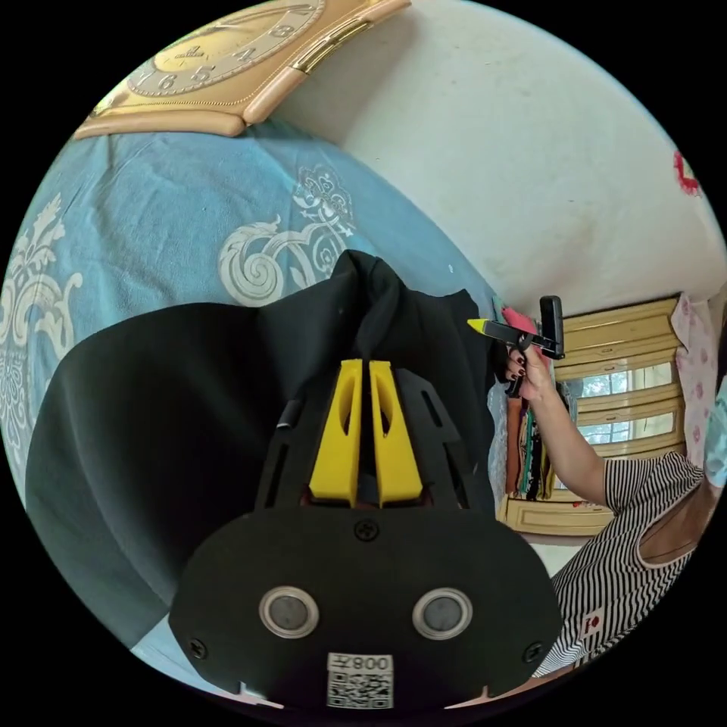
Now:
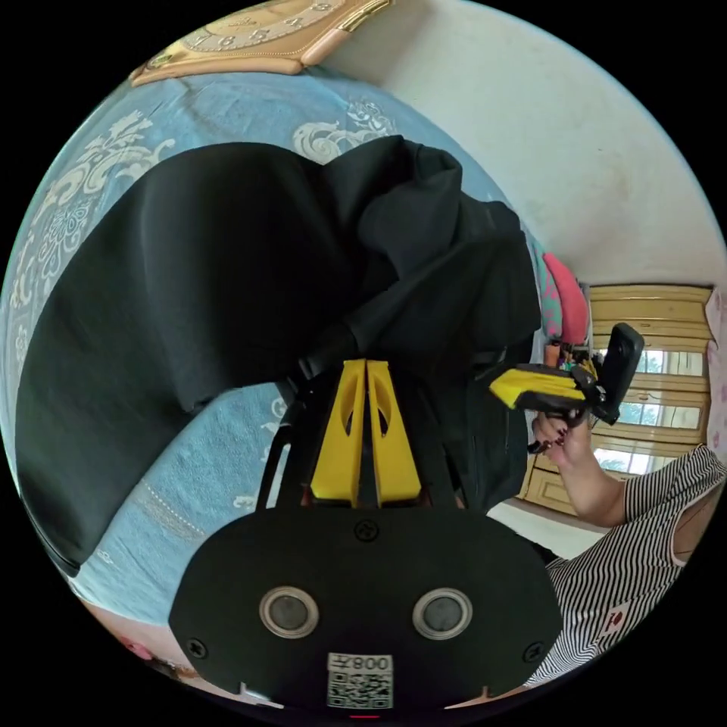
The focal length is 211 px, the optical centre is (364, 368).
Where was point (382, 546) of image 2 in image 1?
on the gripper
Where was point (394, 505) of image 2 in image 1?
on the gripper
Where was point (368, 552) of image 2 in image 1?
on the gripper
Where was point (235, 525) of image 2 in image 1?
on the gripper
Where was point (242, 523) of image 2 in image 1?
on the gripper
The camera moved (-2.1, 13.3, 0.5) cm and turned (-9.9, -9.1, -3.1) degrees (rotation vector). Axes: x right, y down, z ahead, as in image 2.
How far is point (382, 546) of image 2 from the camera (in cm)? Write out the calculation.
Match in image 1: it moves with the camera, so can't triangulate
Estimated depth ~ 4.3 cm
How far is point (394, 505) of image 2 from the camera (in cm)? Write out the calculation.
Match in image 1: it moves with the camera, so can't triangulate
Estimated depth ~ 6.1 cm
